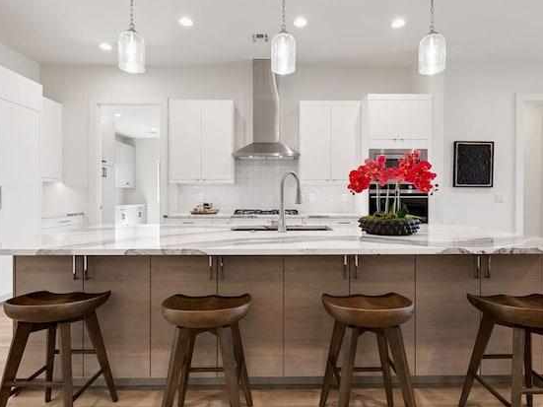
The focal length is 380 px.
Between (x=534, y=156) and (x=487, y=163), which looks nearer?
(x=487, y=163)

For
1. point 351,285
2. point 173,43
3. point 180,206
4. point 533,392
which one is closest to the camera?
point 533,392

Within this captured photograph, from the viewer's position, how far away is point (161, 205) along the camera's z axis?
5.14 metres

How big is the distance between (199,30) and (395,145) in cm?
264

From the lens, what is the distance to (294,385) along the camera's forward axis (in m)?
2.22

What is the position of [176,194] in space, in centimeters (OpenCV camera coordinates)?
(-131, -12, 528)

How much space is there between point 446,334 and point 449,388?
1.05 feet

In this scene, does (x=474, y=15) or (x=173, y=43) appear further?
(x=173, y=43)

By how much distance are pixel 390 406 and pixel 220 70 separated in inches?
180

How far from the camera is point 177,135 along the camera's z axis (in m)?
4.92

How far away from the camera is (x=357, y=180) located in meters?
2.37

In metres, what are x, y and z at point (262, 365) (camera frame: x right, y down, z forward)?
(-0.05, 0.93, 2.19)

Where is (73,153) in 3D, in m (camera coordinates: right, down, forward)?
(-2.72, -0.69, 5.25)

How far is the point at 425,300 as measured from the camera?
7.12 feet

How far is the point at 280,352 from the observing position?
218 centimetres

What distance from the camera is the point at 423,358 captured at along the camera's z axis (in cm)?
219

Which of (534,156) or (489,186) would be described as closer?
(489,186)

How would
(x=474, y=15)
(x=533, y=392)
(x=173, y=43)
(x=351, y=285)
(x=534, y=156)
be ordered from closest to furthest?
(x=533, y=392) → (x=351, y=285) → (x=474, y=15) → (x=173, y=43) → (x=534, y=156)

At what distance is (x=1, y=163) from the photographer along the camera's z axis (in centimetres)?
384

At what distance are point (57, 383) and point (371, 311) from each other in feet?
4.80

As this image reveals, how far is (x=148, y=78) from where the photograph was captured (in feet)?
17.1

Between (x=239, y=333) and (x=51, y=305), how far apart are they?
906mm

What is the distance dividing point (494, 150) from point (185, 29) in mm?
4157
